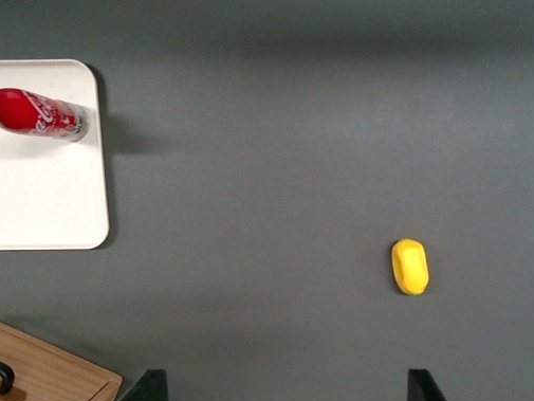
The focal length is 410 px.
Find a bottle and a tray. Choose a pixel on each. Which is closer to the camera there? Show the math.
Bottle: at (29, 112), depth ≈ 46.2 cm
Tray: at (29, 195), depth ≈ 59.5 cm
Comparison: 46.2 < 59.5
Closer: bottle
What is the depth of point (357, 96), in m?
0.573
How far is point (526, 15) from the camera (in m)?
0.557
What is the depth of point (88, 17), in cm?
55.8
